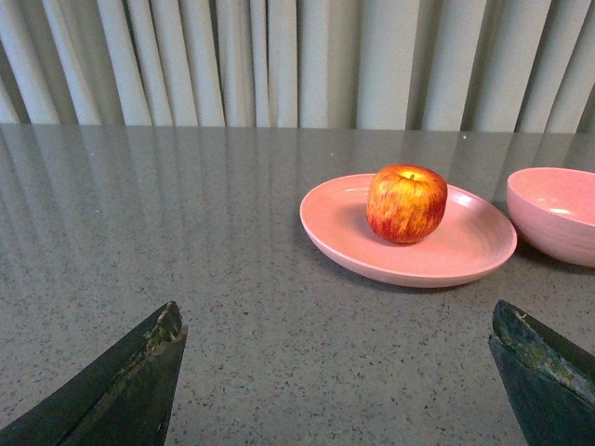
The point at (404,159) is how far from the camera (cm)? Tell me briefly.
The depth of the point at (404,159) is 57.4 cm.

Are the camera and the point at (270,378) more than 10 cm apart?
yep

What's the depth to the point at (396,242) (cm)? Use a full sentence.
From the lens, the point at (396,242) is about 34.5 cm away.

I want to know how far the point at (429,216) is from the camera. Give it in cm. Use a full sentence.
Measured from the camera, the point at (429,216) is 31.6 cm away.

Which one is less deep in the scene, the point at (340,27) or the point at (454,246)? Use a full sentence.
Weighing the point at (340,27) against the point at (454,246) for camera distance, the nearer is the point at (454,246).

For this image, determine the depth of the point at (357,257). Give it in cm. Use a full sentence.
The range from the camera to the point at (357,257) is 32.4 cm.

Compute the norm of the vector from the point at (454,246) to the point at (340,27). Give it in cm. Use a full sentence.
Taking depth into account, the point at (454,246) and the point at (340,27) are 47.4 cm apart.

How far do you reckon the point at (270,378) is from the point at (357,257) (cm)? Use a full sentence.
Between the point at (270,378) and the point at (357,257), the distance is 14.1 cm.

